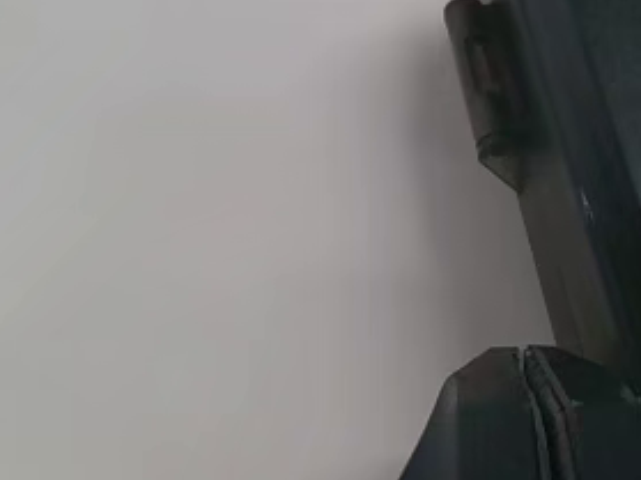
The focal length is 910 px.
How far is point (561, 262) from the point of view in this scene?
0.10 m

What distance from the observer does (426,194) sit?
12.6 cm

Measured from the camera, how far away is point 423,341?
0.375 ft

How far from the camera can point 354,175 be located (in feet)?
0.42

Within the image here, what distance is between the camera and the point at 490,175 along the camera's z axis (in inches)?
5.03

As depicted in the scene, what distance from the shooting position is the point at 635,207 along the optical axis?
0.300 feet

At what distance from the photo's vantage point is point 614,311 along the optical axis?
8.8 cm

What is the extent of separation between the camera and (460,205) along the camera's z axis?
125 mm
